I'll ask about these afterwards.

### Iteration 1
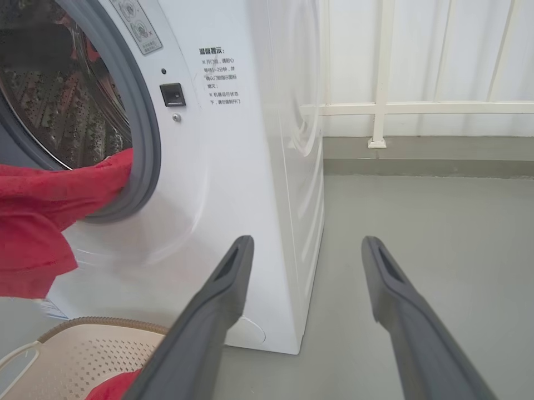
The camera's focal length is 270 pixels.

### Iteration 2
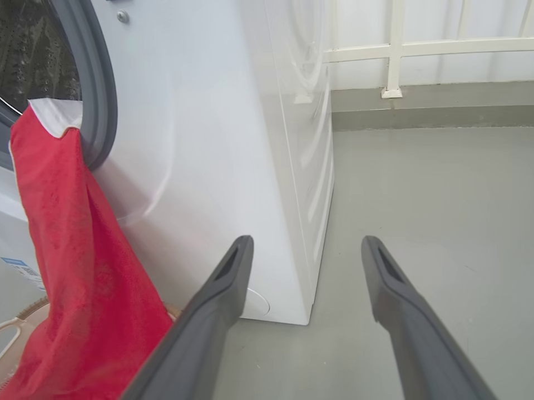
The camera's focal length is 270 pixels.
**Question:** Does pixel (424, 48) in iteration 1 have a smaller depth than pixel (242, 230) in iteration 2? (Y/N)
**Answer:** N

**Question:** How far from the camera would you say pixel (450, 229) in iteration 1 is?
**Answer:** 0.721 meters

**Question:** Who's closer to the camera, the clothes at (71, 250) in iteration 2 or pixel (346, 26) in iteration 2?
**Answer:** the clothes at (71, 250) in iteration 2

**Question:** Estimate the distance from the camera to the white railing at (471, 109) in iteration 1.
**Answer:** 0.952 meters

